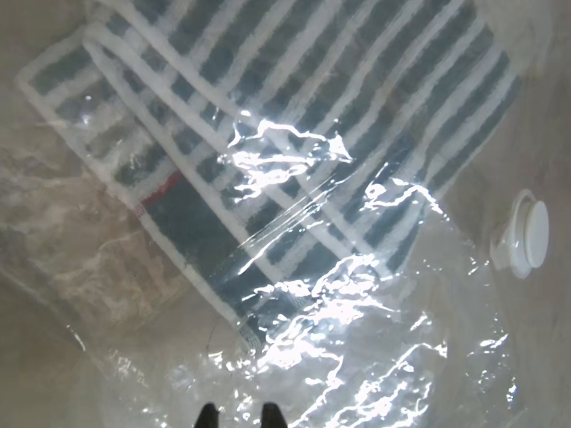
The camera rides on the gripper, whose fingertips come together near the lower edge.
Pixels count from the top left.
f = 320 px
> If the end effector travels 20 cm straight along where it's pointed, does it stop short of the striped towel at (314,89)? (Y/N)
N
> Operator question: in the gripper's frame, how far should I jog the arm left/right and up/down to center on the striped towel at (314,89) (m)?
0.033 m right, 0.081 m up
